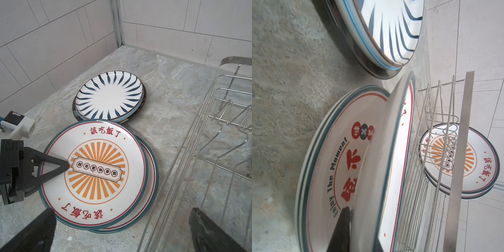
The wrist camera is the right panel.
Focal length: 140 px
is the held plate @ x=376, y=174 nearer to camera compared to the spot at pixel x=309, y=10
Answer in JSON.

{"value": true}

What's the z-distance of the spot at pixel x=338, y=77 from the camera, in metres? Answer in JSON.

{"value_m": 0.14}

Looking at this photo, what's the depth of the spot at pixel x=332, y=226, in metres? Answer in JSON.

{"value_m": 0.12}

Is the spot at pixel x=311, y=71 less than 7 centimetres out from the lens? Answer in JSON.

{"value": false}

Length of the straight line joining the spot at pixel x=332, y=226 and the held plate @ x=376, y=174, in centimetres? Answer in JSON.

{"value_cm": 10}

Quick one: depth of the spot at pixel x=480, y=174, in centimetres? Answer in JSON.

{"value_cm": 40}

